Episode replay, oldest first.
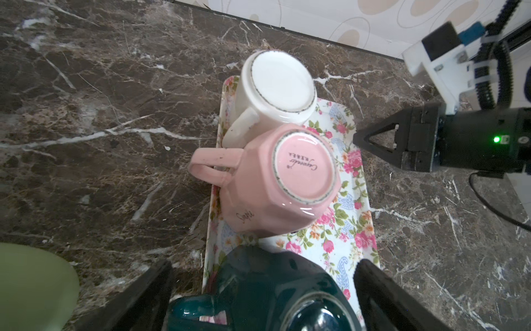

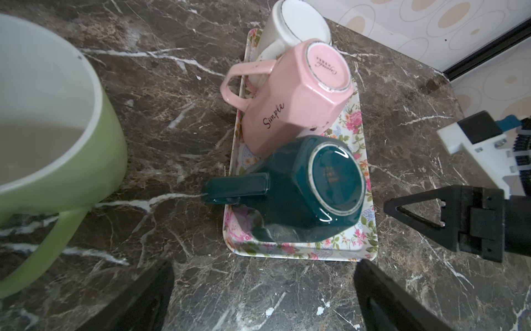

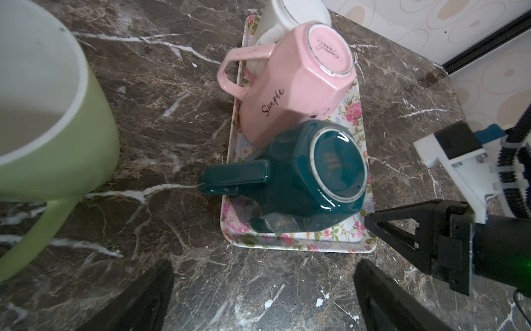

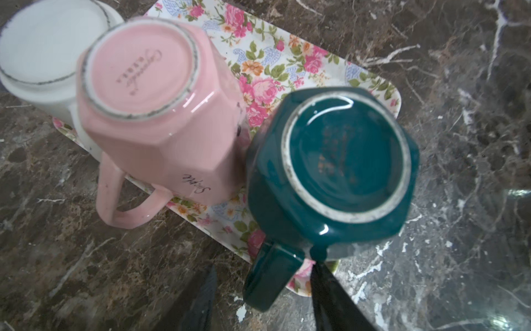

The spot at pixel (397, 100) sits 19.0 centimeters from the camera.
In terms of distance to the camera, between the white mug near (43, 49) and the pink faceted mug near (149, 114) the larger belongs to the white mug.
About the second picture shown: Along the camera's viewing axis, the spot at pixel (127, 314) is 6.4 centimeters out.
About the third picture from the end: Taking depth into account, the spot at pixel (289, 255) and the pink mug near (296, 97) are 15.3 centimeters apart.
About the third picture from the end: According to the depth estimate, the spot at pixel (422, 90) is 48.6 centimeters from the camera.
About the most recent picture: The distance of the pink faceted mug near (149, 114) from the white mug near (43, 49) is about 11.7 centimeters.
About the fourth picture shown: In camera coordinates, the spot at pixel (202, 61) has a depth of 7.9 centimeters.
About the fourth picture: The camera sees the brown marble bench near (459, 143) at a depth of 19.8 centimeters.
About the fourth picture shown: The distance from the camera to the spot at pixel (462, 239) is 17.2 centimeters.
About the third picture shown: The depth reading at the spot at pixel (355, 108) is 31.2 centimeters.
